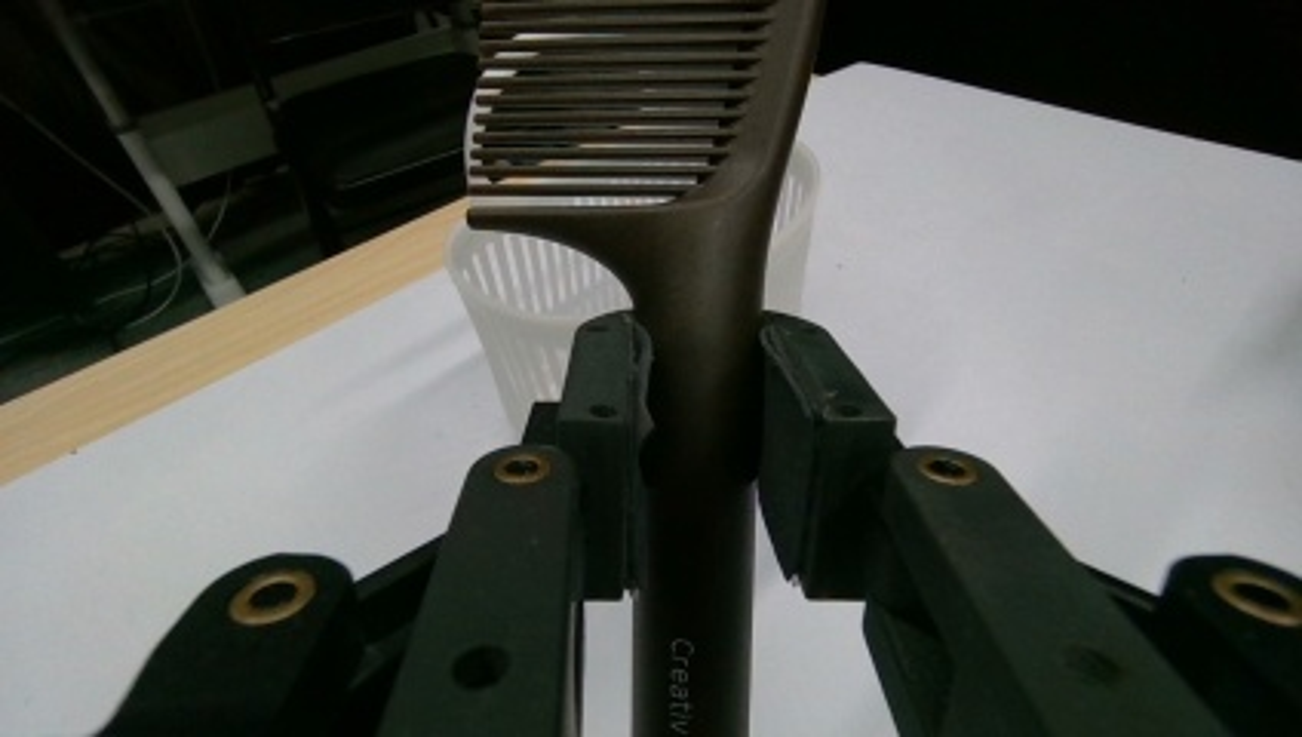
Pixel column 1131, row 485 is 0.0 centimetres above the table.
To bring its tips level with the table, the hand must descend 12.9 centimetres.
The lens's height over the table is 20.7 centimetres.
